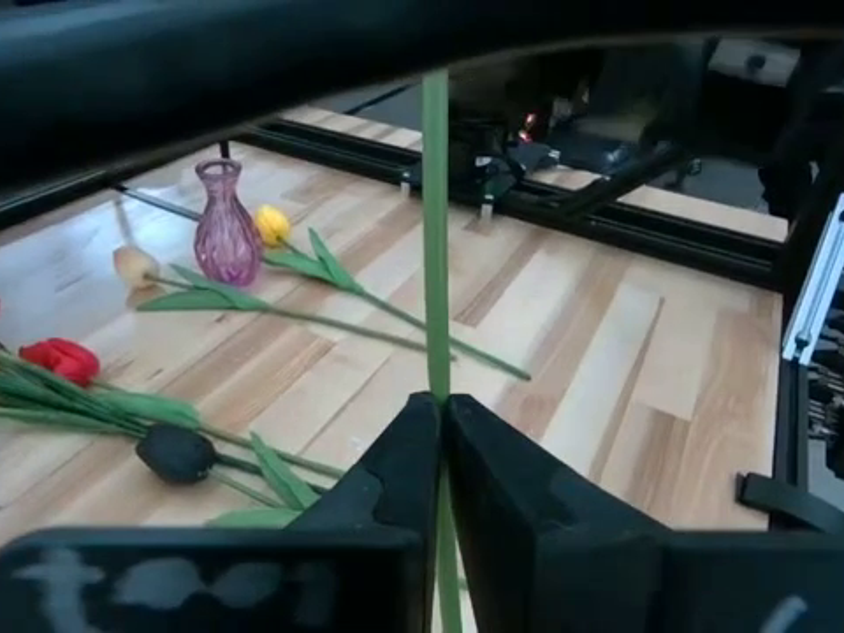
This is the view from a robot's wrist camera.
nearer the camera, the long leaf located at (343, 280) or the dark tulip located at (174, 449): dark tulip
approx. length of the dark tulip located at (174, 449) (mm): 46
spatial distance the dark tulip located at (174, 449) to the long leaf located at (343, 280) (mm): 239
